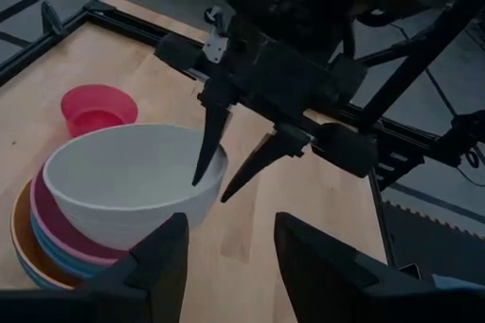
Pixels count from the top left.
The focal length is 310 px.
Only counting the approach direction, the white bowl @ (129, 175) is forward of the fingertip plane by 200 mm.
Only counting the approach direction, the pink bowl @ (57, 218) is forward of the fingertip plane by 130 mm.
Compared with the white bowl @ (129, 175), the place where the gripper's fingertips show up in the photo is lower.
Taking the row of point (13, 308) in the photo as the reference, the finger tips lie above it.
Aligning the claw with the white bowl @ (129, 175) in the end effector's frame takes 91 mm left and 55 mm down.
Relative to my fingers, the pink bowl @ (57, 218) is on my left.
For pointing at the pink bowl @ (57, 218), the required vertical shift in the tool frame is down.
